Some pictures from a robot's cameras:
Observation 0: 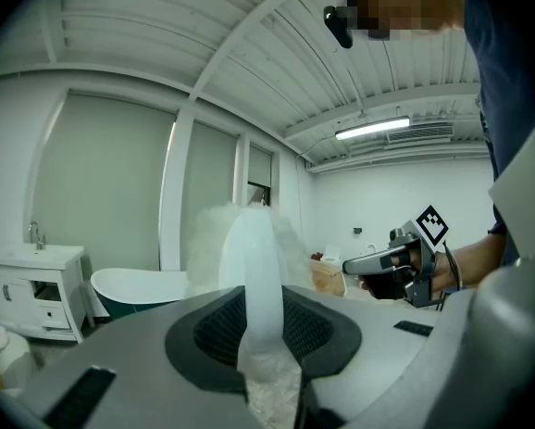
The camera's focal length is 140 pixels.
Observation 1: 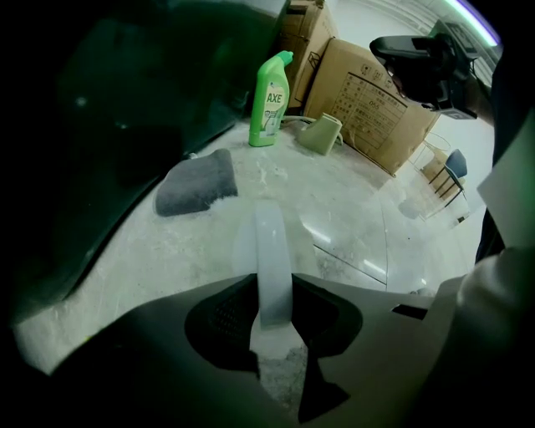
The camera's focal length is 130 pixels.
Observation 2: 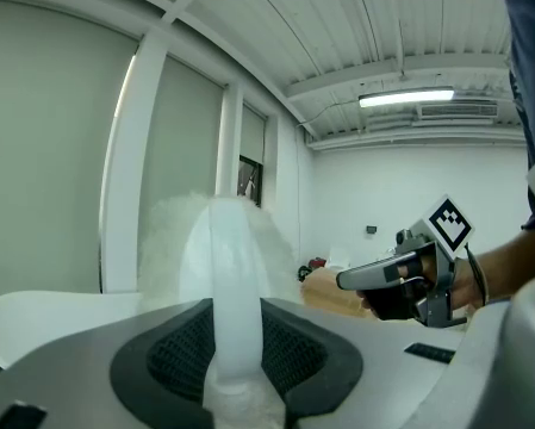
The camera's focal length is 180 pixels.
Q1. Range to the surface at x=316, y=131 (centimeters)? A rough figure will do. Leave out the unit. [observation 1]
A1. 31

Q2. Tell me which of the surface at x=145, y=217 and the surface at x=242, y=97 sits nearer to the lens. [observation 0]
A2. surface at x=145, y=217

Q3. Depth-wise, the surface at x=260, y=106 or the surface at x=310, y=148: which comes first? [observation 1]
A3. surface at x=260, y=106

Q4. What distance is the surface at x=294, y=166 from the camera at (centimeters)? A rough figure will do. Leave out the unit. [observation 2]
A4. 278

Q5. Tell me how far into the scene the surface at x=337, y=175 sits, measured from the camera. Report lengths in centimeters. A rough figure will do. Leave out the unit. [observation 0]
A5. 325

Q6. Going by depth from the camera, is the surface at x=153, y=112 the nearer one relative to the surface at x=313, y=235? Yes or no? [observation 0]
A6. yes

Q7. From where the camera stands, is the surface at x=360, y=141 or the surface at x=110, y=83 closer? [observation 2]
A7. surface at x=110, y=83

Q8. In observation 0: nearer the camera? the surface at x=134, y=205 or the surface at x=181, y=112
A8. surface at x=134, y=205

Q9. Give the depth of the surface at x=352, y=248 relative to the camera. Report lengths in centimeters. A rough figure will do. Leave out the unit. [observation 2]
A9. 311

